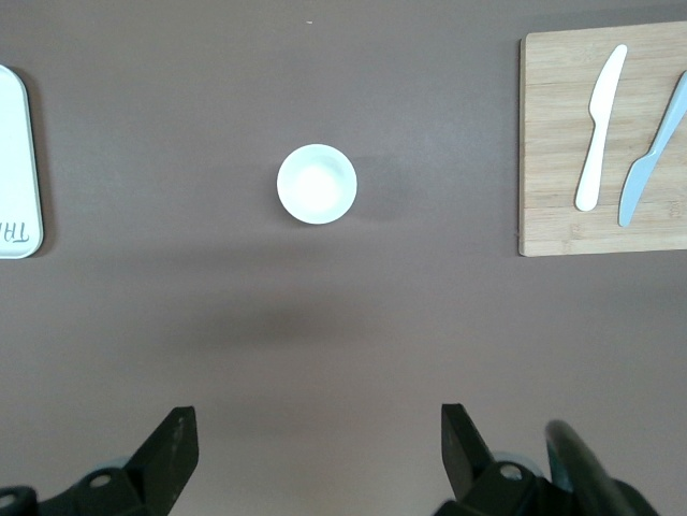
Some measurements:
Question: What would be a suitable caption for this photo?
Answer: A black gripper faces a grey surface with a small white round dish, a wooden board holding two knives, and a pale tray-like object.

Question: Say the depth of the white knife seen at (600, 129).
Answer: About 44.6 centimeters

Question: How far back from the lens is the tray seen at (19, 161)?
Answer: About 48.1 centimeters

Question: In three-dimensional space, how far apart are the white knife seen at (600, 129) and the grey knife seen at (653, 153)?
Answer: About 6.4 centimeters

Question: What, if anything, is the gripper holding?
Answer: The gripper is not holding anything.

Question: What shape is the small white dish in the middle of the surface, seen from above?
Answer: Round

